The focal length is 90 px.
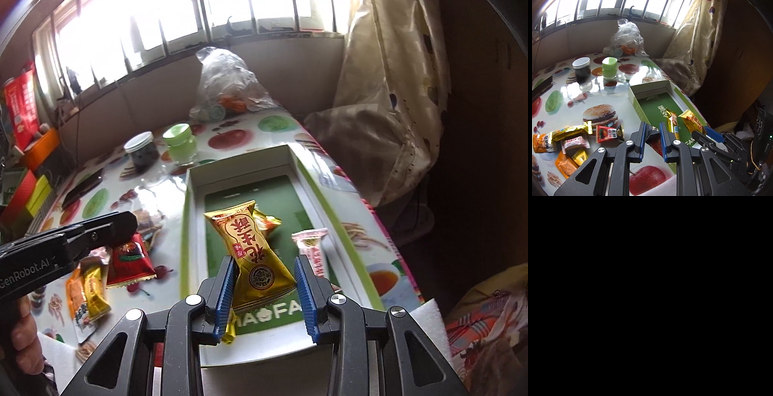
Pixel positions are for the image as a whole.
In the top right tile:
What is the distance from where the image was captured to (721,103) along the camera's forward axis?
2.412 ft

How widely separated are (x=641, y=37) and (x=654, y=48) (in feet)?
0.933

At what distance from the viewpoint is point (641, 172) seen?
0.146 meters

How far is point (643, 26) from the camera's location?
0.455m

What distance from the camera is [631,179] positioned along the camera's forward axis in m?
0.131

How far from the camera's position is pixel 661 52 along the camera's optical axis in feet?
2.210

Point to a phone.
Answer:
(541, 87)

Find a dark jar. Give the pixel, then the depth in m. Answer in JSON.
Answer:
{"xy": [581, 69], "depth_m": 0.236}

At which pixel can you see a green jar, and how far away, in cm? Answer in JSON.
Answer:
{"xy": [609, 68], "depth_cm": 26.0}

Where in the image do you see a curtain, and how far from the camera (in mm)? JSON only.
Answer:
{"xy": [690, 52], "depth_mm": 543}

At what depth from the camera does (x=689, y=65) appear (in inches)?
23.82

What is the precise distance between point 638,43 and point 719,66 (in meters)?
0.742

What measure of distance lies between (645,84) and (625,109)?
0.092 m

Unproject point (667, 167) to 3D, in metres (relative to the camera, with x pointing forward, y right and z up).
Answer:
(0.164, 0.035, -0.146)

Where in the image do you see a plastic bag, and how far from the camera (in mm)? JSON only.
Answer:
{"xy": [626, 40], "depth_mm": 362}

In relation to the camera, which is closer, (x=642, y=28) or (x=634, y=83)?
(x=634, y=83)

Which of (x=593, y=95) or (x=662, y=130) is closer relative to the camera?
(x=662, y=130)

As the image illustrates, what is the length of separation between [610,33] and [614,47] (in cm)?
13.8

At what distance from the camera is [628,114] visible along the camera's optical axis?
0.228 m

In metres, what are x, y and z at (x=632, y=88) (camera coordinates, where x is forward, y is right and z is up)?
(0.249, -0.052, 0.036)

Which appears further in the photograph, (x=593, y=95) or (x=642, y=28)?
(x=642, y=28)

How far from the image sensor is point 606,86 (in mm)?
268
